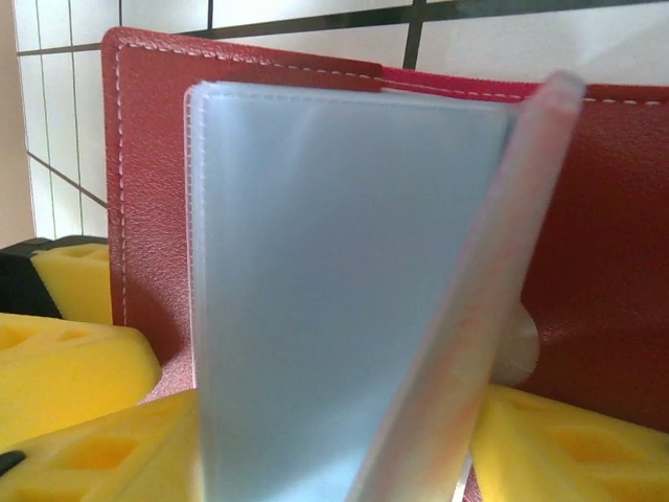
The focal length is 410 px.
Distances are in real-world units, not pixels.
### Say how far the spot at pixel (312, 321) is from the spot at pixel (249, 138).
1.3 inches

### Say how far the spot at pixel (563, 289) is from the spot at pixel (335, 65).
2.5 inches

### Say how far the spot at pixel (518, 433) is from the spot at pixel (599, 234).
1.5 inches

### If I'm looking through this camera, how far away is the spot at pixel (599, 234)?
2.9 inches

### Could you estimate how far the spot at pixel (563, 289) is from the camera?
3.1 inches

### Depth to the spot at pixel (518, 433), please.
2.7 inches

### Looking at this photo, what's the depth of the spot at pixel (249, 138)?
2.6 inches

